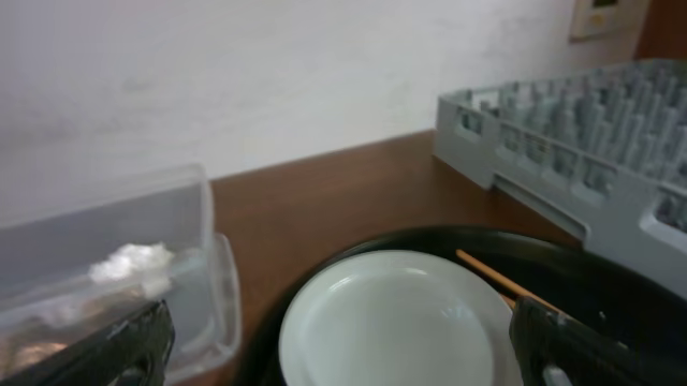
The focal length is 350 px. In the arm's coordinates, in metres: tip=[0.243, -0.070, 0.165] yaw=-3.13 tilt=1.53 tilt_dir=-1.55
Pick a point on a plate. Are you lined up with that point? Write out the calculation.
Plate: pixel (397, 321)
Going straight down, the gripper lands: below the image
Offset right in the image ~ 0.033 m
Offset up in the image ~ 0.147 m
Image right, in the arm's axes = (cos(yaw), sin(yaw)) = (cos(-3.13), sin(-3.13)) = (-1.000, -0.012)
Image up, in the arm's axes = (-sin(yaw), cos(yaw)) = (0.012, -1.000)
Move = offset right * image right + offset up * image up = 0.033 * (-1.000, -0.012) + 0.147 * (0.012, -1.000) = (-0.031, -0.147) m
New position = tip + move = (0.243, -0.070) + (-0.031, -0.147) = (0.212, -0.217) m
Length of the move = sqrt((-0.031)**2 + (-0.147)**2) = 0.150 m
Lined up (within 0.02 m)? 0.150 >= 0.02, so no
